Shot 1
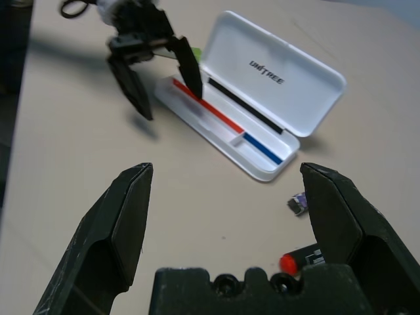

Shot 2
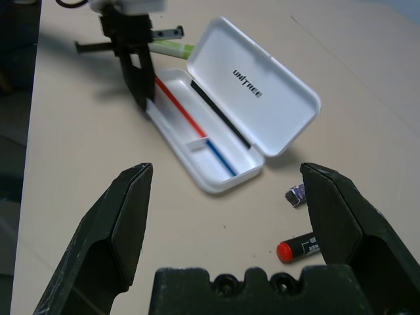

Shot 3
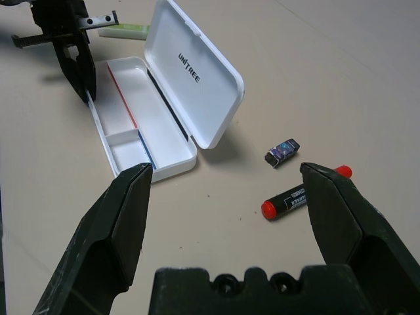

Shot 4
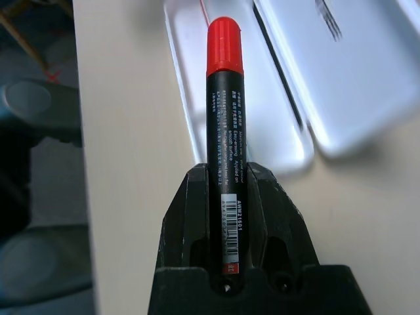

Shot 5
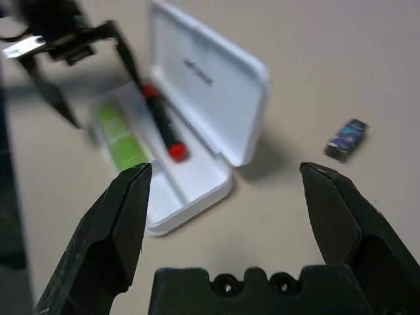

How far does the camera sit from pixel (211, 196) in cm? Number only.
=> 21
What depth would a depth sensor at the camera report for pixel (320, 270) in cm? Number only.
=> 6
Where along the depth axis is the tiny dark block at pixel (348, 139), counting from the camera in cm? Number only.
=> 23
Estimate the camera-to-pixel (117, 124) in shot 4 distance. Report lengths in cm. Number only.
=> 22
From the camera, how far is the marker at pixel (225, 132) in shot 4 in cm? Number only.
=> 12
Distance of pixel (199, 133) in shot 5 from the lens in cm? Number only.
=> 26
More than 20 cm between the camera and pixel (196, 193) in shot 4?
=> No
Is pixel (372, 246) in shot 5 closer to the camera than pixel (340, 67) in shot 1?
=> Yes
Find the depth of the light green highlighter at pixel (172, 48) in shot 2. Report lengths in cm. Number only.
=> 43
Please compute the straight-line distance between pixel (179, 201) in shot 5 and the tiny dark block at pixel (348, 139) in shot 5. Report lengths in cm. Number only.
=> 16
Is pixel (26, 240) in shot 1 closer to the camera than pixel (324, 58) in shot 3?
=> Yes
